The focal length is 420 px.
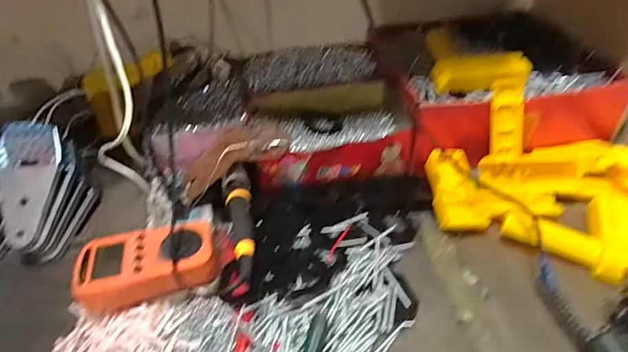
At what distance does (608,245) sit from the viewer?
440 millimetres

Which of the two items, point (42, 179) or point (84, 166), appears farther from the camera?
point (84, 166)

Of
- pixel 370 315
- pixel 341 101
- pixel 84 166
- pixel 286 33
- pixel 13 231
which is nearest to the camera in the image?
pixel 370 315

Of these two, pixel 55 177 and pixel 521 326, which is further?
pixel 55 177

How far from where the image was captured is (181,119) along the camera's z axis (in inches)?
25.05

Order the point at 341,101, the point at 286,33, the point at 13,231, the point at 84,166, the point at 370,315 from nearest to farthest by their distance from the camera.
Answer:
the point at 370,315, the point at 13,231, the point at 84,166, the point at 341,101, the point at 286,33

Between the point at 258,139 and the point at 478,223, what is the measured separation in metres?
0.280

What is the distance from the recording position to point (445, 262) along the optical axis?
0.467 m

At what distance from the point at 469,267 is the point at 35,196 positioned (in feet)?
1.618

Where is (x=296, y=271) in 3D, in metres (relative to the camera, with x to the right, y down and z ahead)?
(-0.018, 0.098, 0.432)

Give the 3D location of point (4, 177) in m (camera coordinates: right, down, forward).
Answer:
(-0.359, 0.001, 0.487)

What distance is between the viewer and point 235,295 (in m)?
0.421

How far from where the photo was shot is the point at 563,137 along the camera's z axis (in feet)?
1.963

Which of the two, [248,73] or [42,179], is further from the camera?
[248,73]

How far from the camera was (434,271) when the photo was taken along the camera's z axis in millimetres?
457

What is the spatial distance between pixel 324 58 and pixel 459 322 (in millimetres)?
451

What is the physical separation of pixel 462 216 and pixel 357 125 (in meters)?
0.212

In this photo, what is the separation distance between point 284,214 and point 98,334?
22.4cm

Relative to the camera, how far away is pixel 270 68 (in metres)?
0.672

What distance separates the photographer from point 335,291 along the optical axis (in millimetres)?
414

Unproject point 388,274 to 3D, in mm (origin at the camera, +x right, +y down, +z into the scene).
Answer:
(78, 103, 439)

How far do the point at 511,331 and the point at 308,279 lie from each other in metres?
0.202

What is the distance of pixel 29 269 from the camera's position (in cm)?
48.5
